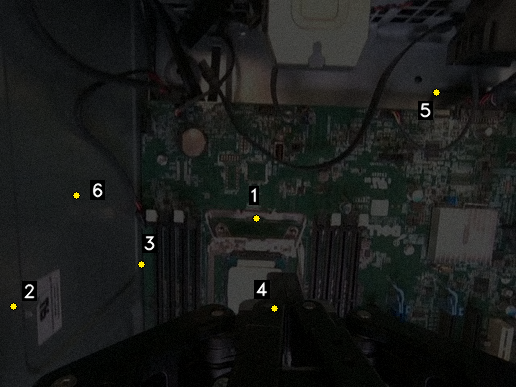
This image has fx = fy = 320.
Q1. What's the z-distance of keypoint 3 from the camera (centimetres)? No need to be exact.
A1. approx. 25 centimeters

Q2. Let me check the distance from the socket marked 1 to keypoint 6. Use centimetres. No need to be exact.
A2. approx. 13 centimeters

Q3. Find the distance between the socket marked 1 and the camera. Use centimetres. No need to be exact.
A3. approx. 25 centimeters

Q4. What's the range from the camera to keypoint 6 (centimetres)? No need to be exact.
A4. approx. 16 centimeters

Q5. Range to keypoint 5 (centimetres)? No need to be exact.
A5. approx. 25 centimeters

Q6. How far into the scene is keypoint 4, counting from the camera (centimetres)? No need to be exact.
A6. approx. 11 centimeters

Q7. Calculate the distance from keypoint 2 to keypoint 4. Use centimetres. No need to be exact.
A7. approx. 10 centimeters

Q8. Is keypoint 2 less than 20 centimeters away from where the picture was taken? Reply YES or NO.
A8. YES

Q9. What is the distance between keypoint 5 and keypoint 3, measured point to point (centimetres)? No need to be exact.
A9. approx. 27 centimeters

